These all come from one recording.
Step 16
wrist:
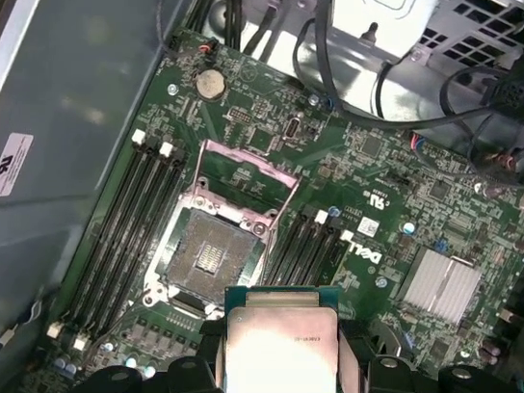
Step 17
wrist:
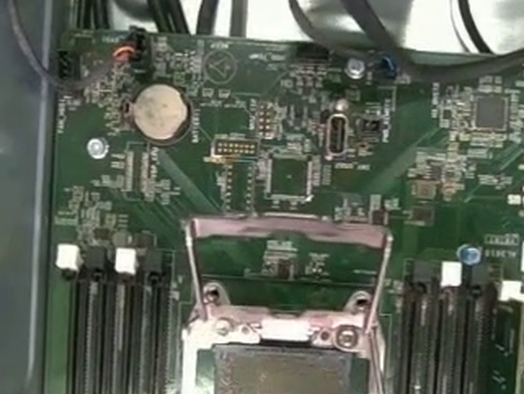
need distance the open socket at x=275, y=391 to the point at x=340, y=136 9.7 cm
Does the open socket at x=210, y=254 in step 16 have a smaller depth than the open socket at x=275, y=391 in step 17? no
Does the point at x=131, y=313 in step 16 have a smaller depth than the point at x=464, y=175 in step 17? no
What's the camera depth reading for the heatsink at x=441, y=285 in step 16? 27.0 cm
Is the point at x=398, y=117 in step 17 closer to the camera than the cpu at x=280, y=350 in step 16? no
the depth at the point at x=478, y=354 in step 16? 28.4 cm
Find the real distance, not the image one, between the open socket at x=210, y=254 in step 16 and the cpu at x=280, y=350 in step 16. 14.0 cm
